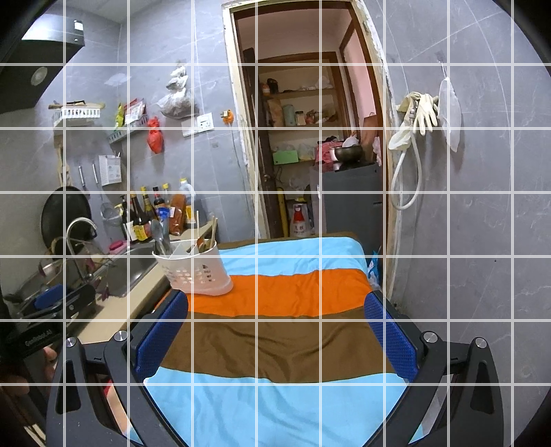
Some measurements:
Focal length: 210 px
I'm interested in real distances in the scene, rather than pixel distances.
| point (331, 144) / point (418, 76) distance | 125 centimeters. |
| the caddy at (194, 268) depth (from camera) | 46 centimeters. |
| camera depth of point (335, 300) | 42 centimeters. |
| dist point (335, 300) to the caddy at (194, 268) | 32 centimeters. |
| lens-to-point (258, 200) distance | 105 centimeters. |
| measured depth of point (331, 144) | 183 centimeters. |
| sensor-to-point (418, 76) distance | 59 centimeters. |
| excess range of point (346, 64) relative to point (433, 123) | 100 centimeters. |
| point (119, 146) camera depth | 95 centimeters. |
